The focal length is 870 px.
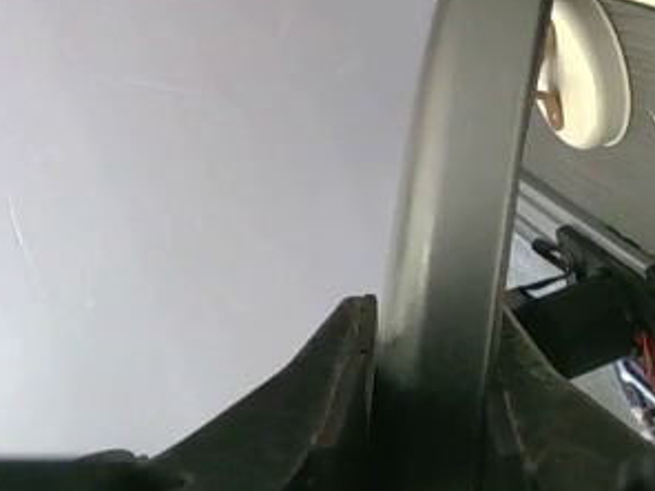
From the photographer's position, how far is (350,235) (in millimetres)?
885

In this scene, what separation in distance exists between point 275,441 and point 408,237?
31 mm

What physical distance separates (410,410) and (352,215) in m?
0.77

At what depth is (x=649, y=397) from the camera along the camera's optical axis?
2.053ft

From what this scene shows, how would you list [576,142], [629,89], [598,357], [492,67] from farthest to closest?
[598,357] → [576,142] → [629,89] → [492,67]

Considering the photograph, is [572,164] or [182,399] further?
[182,399]

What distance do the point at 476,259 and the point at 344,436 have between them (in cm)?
2.6

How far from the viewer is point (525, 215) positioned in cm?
77.7

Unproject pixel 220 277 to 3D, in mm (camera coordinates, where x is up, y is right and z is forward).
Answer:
(-31, -103, 877)

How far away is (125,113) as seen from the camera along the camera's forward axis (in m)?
0.80

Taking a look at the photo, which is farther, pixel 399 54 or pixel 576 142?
pixel 399 54

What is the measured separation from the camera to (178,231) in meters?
0.85

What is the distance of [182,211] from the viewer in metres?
0.84

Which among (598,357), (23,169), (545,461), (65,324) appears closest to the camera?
(545,461)

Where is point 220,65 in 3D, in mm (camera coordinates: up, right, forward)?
(163, -95, 797)

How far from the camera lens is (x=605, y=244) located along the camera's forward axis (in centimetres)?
61.1

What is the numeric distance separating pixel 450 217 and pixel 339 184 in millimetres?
763

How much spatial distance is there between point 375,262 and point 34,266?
1.062 feet

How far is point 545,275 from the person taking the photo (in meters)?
0.75

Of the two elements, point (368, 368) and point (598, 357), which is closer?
point (368, 368)

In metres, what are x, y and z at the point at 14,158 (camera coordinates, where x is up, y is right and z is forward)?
(0.078, -0.272, 0.797)

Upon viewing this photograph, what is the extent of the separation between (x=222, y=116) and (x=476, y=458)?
73.5cm

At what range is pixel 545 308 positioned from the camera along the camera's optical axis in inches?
23.35
